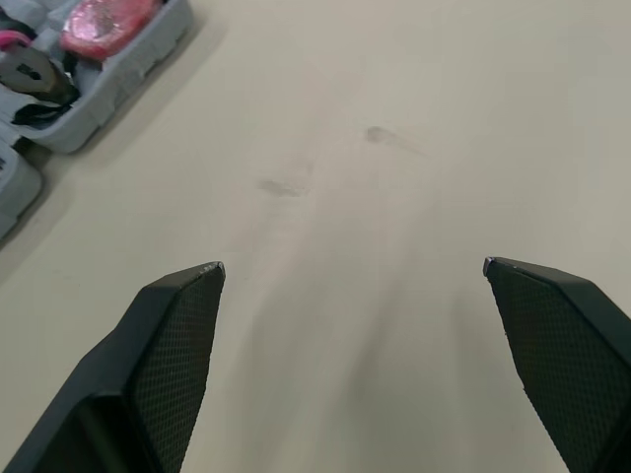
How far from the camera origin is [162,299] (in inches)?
2.75

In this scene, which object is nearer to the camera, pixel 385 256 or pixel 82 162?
pixel 385 256

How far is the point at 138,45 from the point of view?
20.8 cm

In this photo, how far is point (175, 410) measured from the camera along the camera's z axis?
6.8 centimetres

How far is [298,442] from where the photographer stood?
124 mm

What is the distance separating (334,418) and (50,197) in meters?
0.178

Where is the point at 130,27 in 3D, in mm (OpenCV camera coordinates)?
(-101, -117, 209)

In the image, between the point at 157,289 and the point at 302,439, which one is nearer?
the point at 157,289

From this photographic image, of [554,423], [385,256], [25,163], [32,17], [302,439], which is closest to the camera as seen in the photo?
[554,423]

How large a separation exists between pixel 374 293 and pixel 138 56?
0.183m

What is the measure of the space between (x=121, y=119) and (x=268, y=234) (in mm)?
120

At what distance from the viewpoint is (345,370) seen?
0.133 m

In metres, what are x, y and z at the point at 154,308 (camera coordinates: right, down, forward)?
(-0.028, 0.012, 0.067)

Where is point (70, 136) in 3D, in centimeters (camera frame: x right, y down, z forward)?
(-12.8, -5.4, 20.0)

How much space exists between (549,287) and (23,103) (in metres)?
0.252

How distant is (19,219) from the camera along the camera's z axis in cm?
19.5

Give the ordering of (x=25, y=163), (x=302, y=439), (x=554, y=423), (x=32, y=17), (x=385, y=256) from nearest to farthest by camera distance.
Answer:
(x=554, y=423) < (x=302, y=439) < (x=385, y=256) < (x=25, y=163) < (x=32, y=17)

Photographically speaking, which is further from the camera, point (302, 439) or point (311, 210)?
point (311, 210)

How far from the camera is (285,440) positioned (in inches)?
4.89

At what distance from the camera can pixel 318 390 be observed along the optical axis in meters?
0.131

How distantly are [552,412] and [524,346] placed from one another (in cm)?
1.5

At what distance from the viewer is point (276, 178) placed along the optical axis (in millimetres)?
177

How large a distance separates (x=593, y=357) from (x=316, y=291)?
0.097 m
